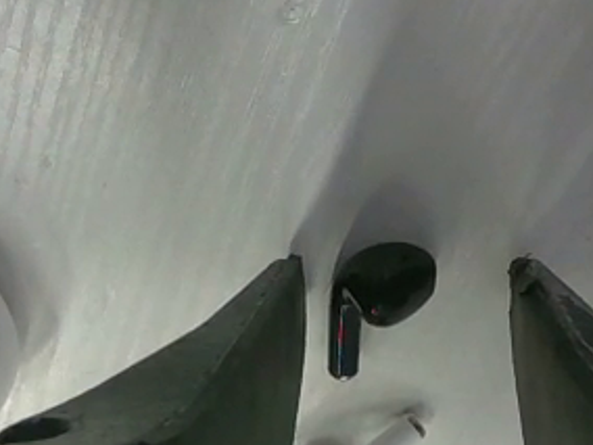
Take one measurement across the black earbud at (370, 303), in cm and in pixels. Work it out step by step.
Real size ≈ 1.4 cm
Opposite edges: (337, 271), (392, 325)
Apparent size = sqrt((392 - 337)^2 + (325 - 271)^2) = 77 px
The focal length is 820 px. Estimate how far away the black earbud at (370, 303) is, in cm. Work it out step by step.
Depth = focal length * real size / apparent size = 820 * 1.4 / 77 = 14.9 cm
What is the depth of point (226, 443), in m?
0.083
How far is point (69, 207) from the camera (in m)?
0.145
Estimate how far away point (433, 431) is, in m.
0.169
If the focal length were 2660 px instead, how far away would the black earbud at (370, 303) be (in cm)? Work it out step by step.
Depth = focal length * real size / apparent size = 2660 * 1.4 / 77 = 48.4 cm
